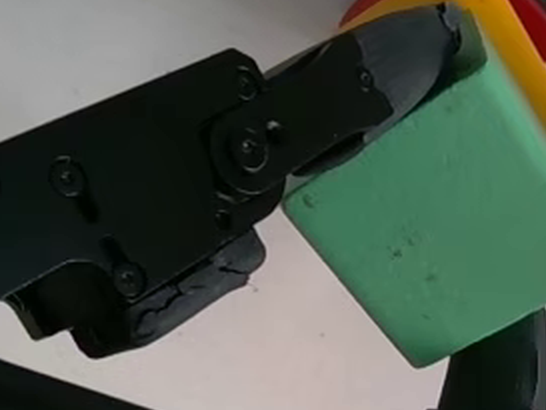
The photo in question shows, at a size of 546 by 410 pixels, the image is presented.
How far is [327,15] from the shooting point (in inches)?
10.94

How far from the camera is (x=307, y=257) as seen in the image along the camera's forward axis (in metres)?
0.320

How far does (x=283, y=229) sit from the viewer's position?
1.037 ft

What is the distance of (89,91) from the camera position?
304 mm

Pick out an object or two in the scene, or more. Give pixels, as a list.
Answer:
- green block (459, 209)

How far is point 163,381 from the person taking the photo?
0.361 m

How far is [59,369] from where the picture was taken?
0.372 metres

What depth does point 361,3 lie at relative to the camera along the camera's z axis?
0.264 meters

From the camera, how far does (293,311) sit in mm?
333

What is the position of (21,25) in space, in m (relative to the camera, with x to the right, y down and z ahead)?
(-0.088, -0.062, 0.297)
